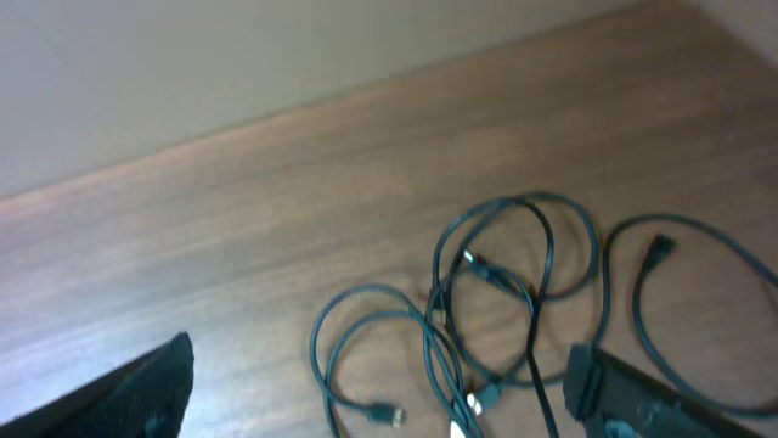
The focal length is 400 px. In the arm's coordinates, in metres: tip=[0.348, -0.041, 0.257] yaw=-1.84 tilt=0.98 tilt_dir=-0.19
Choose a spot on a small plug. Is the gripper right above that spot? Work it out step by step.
Small plug: pixel (387, 414)
Going straight down, the gripper lands at: (427, 429)
Offset right in the image ≈ -0.033 m
Offset up in the image ≈ 0.011 m
Image right, in the arm's axes = (cos(yaw), sin(yaw)) = (cos(-1.84), sin(-1.84)) = (-0.266, -0.964)
Image up, in the arm's axes = (-sin(yaw), cos(yaw)) = (0.964, -0.266)
Move = offset right × image right + offset up × image up = -0.033 × (-0.266, -0.964) + 0.011 × (0.964, -0.266) = (0.019, 0.029) m
New position = tip + move = (0.348, -0.041) + (0.019, 0.029) = (0.367, -0.012) m
Distance to move = √(0.019² + 0.029²) = 0.035 m
Lined up (within 0.02 m)? 0.035 ≥ 0.02, so no
